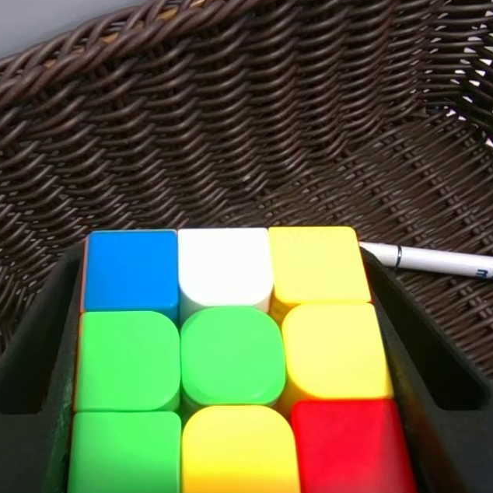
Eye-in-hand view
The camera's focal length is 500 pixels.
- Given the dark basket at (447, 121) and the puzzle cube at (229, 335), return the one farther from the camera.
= dark basket
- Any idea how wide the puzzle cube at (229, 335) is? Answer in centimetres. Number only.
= 1.7
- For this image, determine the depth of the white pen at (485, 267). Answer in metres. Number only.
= 0.206
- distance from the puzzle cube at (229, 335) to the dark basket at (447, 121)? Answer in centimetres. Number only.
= 21.4
